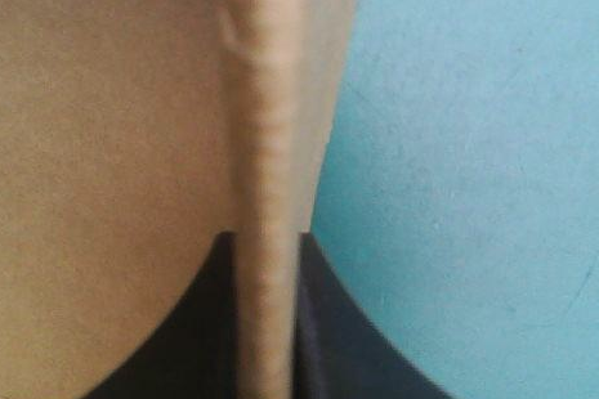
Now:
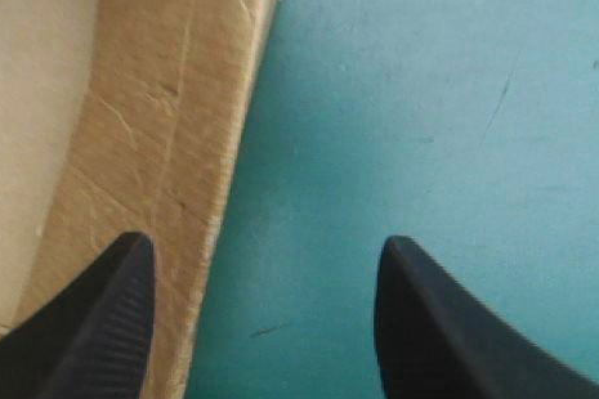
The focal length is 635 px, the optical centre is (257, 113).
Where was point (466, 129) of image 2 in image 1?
[548, 304]
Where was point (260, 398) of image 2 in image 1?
out of view
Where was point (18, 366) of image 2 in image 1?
on the gripper
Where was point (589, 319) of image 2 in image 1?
out of view
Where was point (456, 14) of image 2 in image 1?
[549, 195]
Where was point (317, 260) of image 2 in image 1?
out of view
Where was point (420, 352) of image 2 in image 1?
on the gripper
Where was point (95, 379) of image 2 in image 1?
on the gripper
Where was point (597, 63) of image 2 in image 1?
out of view
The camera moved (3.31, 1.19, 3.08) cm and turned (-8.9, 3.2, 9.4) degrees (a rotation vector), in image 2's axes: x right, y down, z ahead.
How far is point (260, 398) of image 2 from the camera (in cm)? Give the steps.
Same point in image 1: out of view, so can't triangulate
Depth: about 28.1 cm
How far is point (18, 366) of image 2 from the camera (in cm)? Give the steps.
Same point in image 1: it moves with the camera, so can't triangulate
Depth: about 7.5 cm
